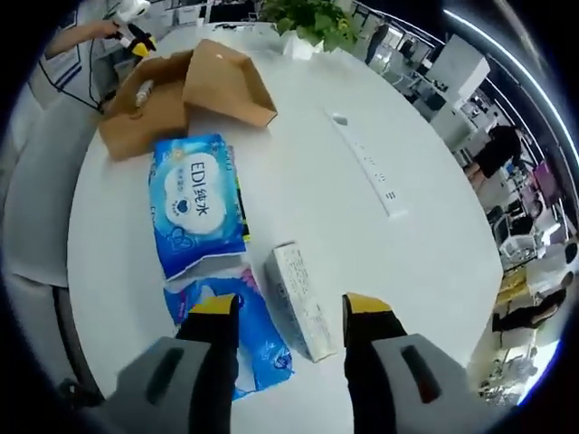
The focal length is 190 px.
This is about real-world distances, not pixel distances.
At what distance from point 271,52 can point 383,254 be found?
79.6cm

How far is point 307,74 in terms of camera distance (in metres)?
0.500

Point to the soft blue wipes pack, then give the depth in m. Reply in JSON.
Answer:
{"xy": [197, 204], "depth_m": 0.202}

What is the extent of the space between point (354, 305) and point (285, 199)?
198mm

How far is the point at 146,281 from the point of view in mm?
175

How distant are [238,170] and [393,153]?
0.364 m

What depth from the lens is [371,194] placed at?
31.6cm

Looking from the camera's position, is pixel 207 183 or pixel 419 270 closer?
pixel 207 183

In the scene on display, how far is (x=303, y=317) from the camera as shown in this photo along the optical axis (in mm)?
148

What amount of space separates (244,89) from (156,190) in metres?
0.311

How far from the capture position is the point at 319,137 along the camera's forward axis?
0.351 m

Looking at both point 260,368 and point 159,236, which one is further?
point 159,236

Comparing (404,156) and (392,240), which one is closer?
(392,240)

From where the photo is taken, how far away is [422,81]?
271.1 cm

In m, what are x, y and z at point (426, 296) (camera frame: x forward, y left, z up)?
(0.251, -0.242, -0.147)

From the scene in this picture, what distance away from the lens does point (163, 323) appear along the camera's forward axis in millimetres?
159

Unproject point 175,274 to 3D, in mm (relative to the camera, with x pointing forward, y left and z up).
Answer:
(164, 118, -63)

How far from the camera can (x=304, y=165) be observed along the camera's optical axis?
0.309 m
